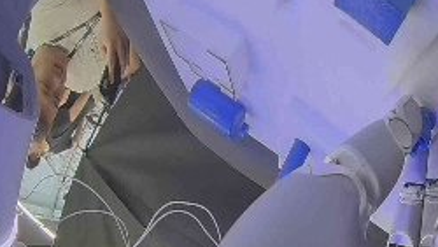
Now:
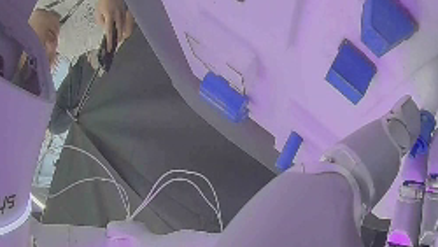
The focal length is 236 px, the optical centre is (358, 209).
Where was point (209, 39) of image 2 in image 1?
[188, 25]
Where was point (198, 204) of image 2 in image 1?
[204, 238]
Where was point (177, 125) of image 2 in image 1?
[185, 158]
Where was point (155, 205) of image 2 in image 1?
[163, 240]
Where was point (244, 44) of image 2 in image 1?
[229, 25]
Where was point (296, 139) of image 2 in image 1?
[302, 148]
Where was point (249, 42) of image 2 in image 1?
[235, 20]
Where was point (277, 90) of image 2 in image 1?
[274, 85]
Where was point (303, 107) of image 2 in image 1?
[308, 103]
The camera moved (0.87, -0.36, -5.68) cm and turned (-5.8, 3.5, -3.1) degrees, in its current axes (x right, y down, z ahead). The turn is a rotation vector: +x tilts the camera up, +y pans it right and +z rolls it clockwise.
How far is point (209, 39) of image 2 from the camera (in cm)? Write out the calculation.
Same point in image 1: (188, 25)
Lens distortion: too large to triangulate
Depth by eye ≈ 15.9 cm
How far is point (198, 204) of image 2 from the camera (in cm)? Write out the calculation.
Same point in image 1: (204, 238)
Lens distortion: too large to triangulate
Depth by eye ≈ 106.0 cm
